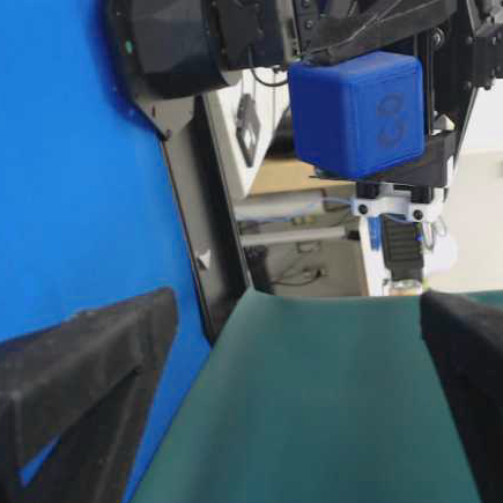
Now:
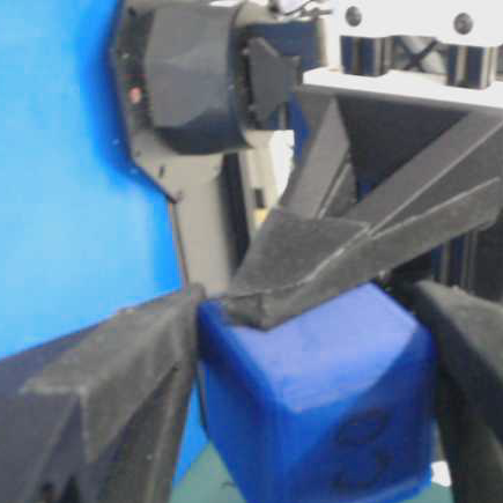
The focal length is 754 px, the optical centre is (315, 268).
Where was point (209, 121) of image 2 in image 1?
[190, 64]
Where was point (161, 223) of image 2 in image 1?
[155, 158]
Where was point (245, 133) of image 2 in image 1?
[222, 72]
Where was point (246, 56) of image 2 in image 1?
[215, 7]
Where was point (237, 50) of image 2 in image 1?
[208, 2]
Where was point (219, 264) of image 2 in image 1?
[201, 197]
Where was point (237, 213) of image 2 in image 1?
[210, 155]
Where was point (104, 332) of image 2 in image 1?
on the gripper
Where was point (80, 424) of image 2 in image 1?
on the gripper
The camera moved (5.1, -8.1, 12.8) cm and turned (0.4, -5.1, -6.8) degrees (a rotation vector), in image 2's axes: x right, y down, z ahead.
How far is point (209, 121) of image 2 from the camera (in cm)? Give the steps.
Same point in image 1: (190, 64)
Lens distortion: small
Corrected for the turn = (190, 64) rotated by (-0.4, 5.1, 6.8) degrees = (282, 62)
Disparity in x = 282 - 209 = 73 px
Pixels from centre = 282 - 315 = -33 px
Depth = (focal length * move right - pixels from centre * move ahead) / disparity = (754 * 5.1 - (-33) * 12.8) / 73 = (3845.4 - (-422.4)) / 73 = 4267.8 / 73 = 58.5 cm
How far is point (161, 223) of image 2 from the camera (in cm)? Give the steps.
Same point in image 1: (155, 158)
Lens distortion: small
Corrected for the turn = (155, 158) rotated by (-0.4, 5.1, 6.8) degrees = (238, 151)
Disparity in x = 238 - 161 = 77 px
Pixels from centre = 238 - 315 = -77 px
Depth = (focal length * move right - pixels from centre * move ahead) / disparity = (754 * 5.1 - (-77) * 12.8) / 77 = (3845.4 - (-985.6)) / 77 = 4831 / 77 = 62.7 cm
